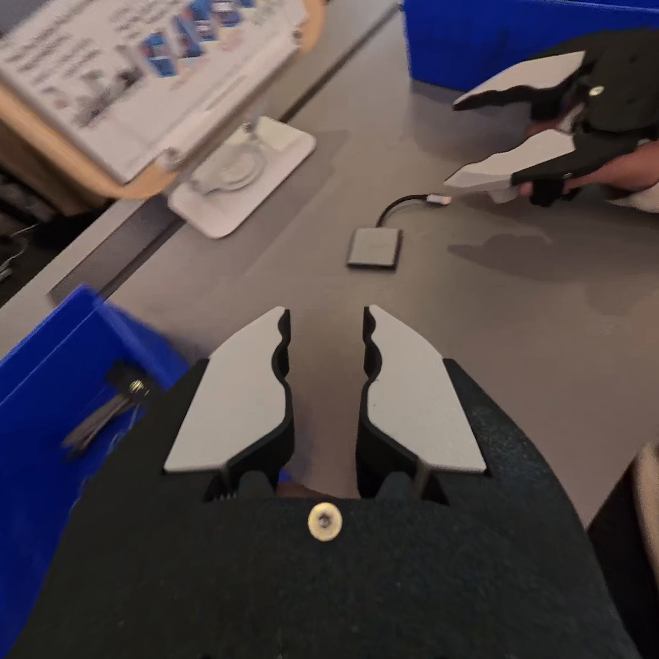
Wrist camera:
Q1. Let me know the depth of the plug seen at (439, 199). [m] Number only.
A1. 0.328

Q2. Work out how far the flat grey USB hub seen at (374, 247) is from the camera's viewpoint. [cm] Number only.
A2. 32.4

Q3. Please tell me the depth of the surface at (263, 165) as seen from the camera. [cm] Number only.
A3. 43.7

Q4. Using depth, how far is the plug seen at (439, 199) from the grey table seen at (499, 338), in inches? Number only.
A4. 7.0

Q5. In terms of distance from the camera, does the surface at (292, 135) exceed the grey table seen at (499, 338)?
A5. Yes

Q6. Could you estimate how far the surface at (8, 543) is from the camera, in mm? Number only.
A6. 241

